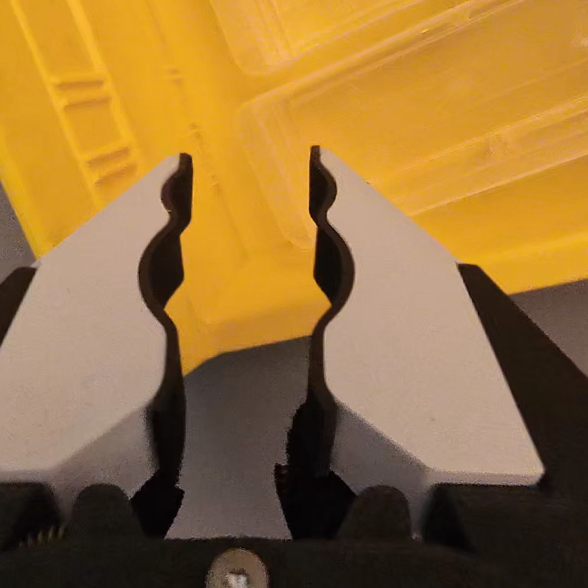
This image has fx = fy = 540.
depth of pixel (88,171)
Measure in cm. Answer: Roughly 15.3cm
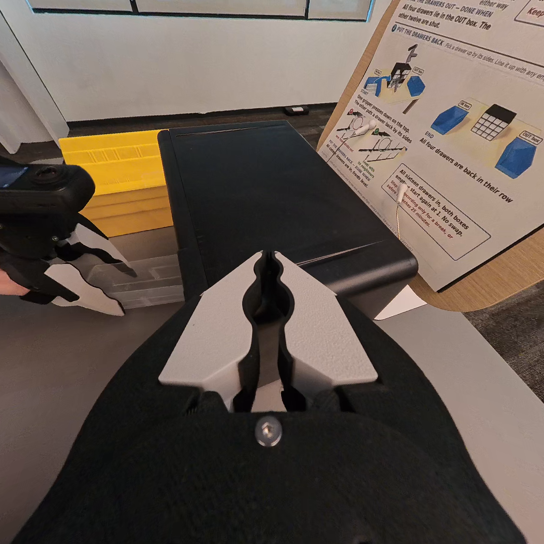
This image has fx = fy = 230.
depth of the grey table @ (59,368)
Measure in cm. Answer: Roughly 30.3cm
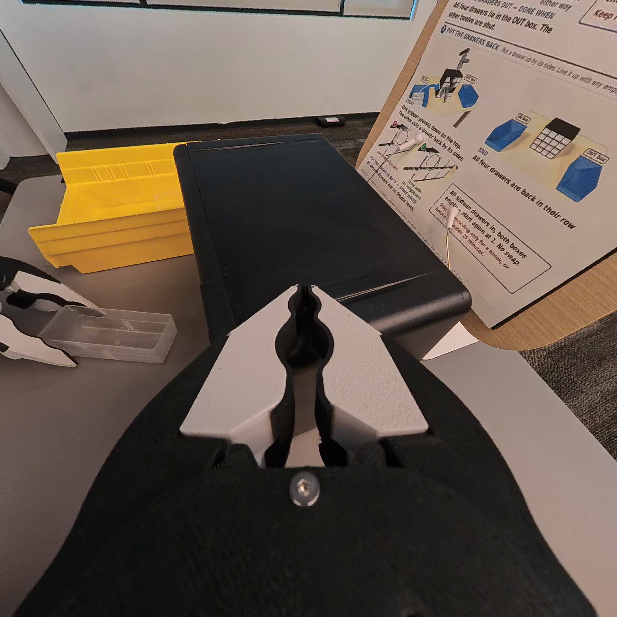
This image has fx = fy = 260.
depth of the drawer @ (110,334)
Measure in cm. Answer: Roughly 36.3cm
